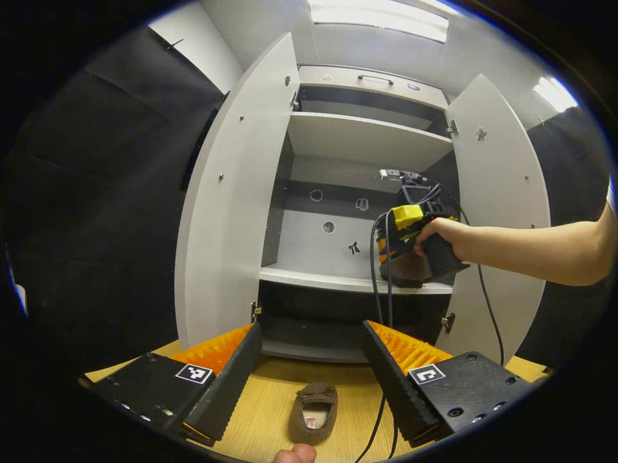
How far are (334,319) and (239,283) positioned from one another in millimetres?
433

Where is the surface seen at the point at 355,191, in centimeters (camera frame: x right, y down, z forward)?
(17.2, -16.9, 73.5)

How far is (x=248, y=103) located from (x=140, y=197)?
71.0 cm

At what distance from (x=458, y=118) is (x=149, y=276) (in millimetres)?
1329

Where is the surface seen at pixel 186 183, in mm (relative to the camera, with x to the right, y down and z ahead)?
(-633, -283, 904)

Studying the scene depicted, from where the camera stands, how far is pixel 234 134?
229mm

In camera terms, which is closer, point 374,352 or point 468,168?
point 374,352

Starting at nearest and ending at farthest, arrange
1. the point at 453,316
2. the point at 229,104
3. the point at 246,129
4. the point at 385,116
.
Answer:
the point at 229,104 → the point at 246,129 → the point at 453,316 → the point at 385,116

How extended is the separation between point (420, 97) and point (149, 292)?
1.392 m

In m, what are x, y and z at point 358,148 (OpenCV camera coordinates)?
(0.171, -0.328, 0.645)

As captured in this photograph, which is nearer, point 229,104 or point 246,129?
point 229,104

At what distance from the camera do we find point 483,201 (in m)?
0.338

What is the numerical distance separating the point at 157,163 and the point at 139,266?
50.6 centimetres

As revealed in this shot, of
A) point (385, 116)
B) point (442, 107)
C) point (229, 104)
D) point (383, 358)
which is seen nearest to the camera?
point (383, 358)

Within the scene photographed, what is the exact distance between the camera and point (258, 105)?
0.281 m

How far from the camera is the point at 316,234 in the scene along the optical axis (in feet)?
2.389

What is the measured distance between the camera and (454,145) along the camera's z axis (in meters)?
0.456

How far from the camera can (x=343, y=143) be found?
62.9 cm

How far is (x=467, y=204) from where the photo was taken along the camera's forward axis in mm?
406

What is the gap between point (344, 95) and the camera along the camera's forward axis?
0.557 m

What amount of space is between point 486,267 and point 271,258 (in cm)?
58.7

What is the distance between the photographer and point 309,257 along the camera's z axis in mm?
723

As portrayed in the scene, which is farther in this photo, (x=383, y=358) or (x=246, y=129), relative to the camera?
(x=246, y=129)
